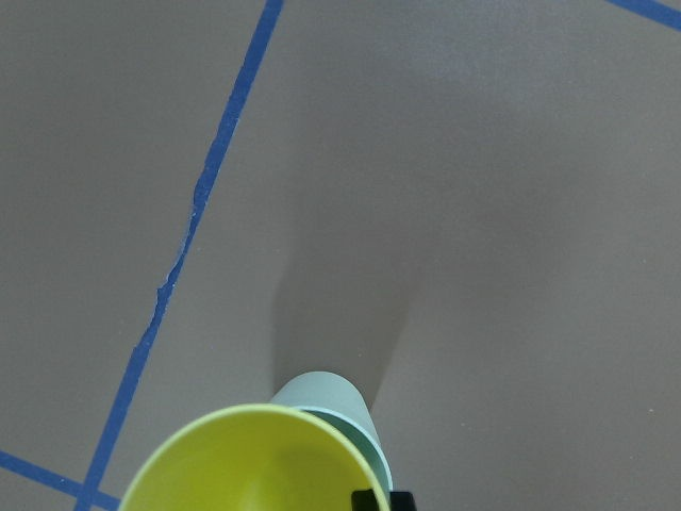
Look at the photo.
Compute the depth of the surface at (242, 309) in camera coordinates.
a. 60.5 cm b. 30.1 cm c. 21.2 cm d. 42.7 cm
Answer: b
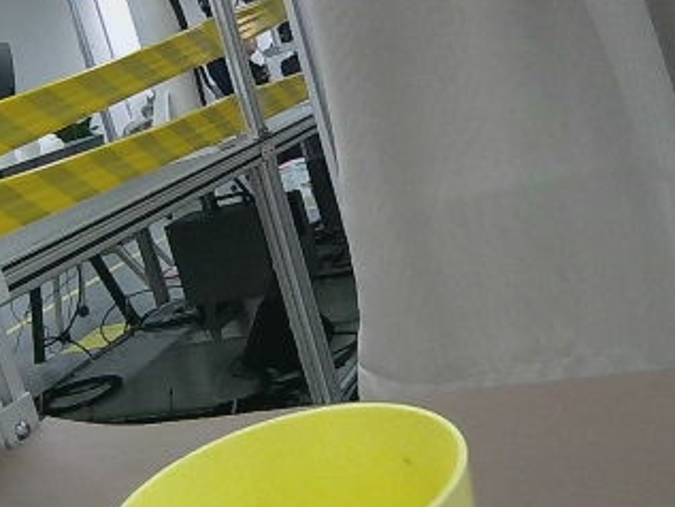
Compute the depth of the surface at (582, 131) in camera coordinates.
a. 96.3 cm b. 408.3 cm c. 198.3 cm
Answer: a
